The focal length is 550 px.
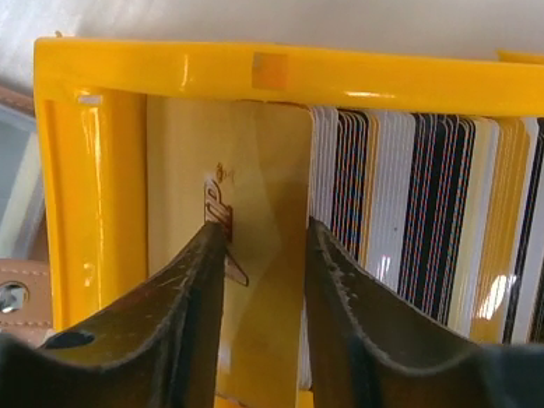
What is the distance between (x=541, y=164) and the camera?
154mm

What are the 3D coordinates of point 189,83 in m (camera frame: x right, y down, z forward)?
(-0.015, -0.023, 0.101)

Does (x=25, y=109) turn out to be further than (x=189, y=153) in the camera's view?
Yes

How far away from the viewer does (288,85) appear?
9.8 cm

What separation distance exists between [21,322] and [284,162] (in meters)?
0.10

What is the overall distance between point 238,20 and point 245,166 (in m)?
0.06

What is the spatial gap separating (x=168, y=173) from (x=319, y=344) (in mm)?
63

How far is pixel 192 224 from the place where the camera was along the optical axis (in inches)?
5.65

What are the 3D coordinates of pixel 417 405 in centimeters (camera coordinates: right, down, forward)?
(1.2, 1.7, 4.7)

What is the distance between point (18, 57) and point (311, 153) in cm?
10.1

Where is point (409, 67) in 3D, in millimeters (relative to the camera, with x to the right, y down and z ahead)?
(24, -24, 96)

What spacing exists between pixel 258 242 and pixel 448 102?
0.185 feet

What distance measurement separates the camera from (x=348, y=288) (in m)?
0.10

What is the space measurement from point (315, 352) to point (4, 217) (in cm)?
11.1

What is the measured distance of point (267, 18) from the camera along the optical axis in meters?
0.17

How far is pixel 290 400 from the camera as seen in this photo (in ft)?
0.45

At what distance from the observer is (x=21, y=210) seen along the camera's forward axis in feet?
0.56

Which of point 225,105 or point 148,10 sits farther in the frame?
point 148,10

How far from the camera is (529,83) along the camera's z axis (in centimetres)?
9.7

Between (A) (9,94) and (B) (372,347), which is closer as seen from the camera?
(B) (372,347)

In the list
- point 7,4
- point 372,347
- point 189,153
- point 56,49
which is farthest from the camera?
point 7,4

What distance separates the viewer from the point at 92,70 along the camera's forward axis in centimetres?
10.9

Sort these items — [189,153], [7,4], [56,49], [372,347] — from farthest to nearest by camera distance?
1. [7,4]
2. [189,153]
3. [56,49]
4. [372,347]
